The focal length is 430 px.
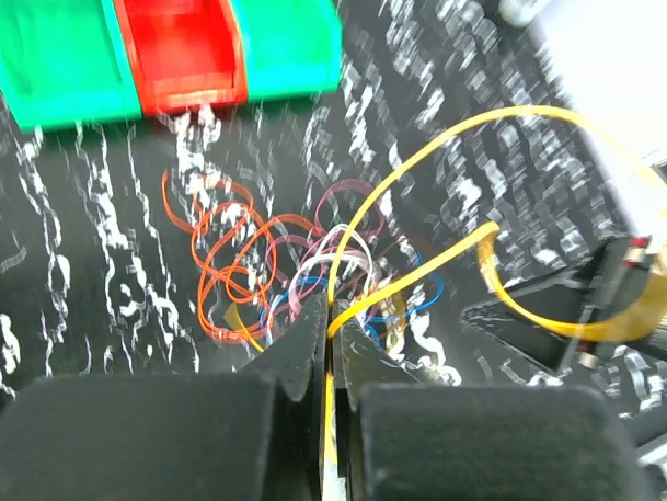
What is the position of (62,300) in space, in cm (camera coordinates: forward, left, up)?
(42.9, 27.3, -5.1)

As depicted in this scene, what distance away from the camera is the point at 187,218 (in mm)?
485

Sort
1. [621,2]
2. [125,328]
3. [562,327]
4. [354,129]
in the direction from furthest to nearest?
[621,2]
[354,129]
[125,328]
[562,327]

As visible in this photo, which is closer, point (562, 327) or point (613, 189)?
point (562, 327)

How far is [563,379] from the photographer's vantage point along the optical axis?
538 mm

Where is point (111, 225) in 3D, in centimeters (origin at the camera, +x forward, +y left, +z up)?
(46.3, 24.1, 2.7)

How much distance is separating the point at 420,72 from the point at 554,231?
30.6 cm

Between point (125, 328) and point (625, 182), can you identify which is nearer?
point (125, 328)

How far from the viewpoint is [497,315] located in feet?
1.012

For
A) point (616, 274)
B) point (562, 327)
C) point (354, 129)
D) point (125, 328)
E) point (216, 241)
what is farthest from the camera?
point (354, 129)

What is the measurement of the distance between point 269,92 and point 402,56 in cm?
23.5

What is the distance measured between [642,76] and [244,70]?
0.582m

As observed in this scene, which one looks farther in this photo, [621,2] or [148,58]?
[621,2]

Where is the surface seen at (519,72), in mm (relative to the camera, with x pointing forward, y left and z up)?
(688, -303, 289)

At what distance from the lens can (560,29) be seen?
73.1 centimetres

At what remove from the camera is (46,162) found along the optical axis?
46.7 cm

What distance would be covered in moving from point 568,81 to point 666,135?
0.580 ft

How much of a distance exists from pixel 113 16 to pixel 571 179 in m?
0.643

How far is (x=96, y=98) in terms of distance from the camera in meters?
0.456

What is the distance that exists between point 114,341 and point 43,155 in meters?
0.223

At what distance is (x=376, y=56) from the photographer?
0.625 metres

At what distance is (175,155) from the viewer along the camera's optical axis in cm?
50.5

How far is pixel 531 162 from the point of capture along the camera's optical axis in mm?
636
